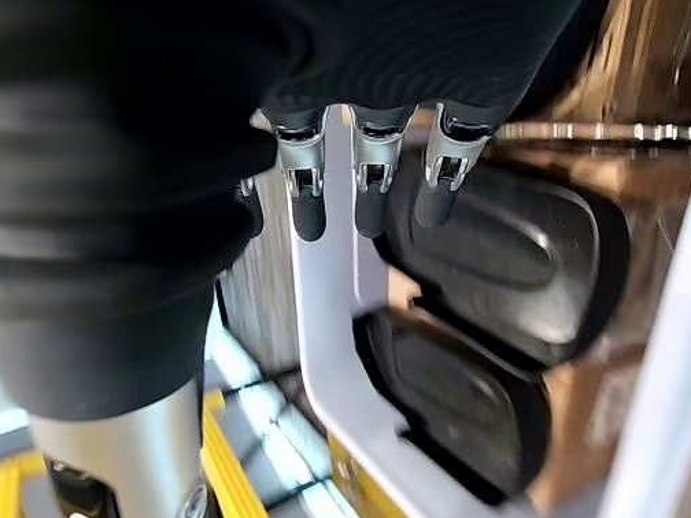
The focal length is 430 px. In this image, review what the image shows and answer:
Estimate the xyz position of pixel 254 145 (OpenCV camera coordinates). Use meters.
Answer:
(-0.013, -0.016, 0.064)

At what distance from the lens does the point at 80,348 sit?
2.35 inches

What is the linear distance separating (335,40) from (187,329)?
49mm

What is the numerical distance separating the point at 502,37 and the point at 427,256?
35.6cm

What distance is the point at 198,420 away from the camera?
0.079 m

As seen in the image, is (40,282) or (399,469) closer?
(40,282)

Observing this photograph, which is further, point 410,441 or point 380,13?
point 410,441

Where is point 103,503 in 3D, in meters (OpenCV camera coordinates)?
(-0.041, 0.042, 0.072)

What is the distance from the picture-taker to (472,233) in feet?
1.228

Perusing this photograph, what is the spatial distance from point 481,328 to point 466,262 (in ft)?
0.207

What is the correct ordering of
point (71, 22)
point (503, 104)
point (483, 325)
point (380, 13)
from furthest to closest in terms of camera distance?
point (483, 325)
point (503, 104)
point (380, 13)
point (71, 22)

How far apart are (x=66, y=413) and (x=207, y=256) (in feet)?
0.108

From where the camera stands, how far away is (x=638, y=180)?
28.8 cm

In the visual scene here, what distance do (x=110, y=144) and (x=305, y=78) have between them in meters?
0.035

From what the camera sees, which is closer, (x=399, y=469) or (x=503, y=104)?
(x=503, y=104)

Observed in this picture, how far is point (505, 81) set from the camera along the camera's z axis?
0.085m

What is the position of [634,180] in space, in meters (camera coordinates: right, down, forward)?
(0.190, -0.051, 0.289)

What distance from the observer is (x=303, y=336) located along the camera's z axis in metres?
0.560

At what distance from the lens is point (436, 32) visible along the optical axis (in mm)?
69

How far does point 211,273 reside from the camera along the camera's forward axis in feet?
0.212

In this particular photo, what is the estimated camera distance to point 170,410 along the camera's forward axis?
2.82 inches

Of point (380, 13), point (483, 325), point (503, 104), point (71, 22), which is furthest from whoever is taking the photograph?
point (483, 325)

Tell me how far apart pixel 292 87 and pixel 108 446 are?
0.218 feet
